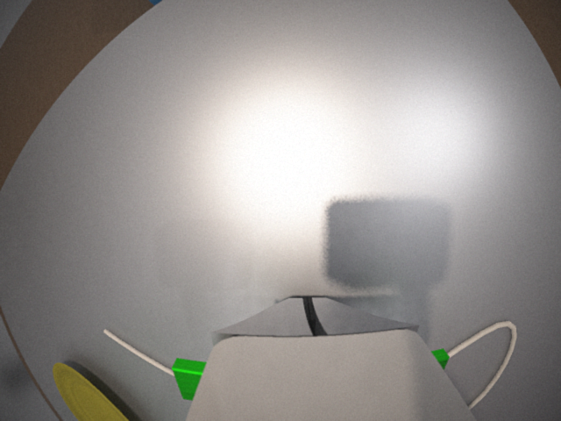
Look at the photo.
camera-to-plate at (x=83, y=396) distance: 17 centimetres.
the spot at (x=171, y=388) camera distance: 14 centimetres.
the spot at (x=161, y=182) distance to camera: 13 centimetres.
the spot at (x=26, y=138) range from camera: 140 centimetres.
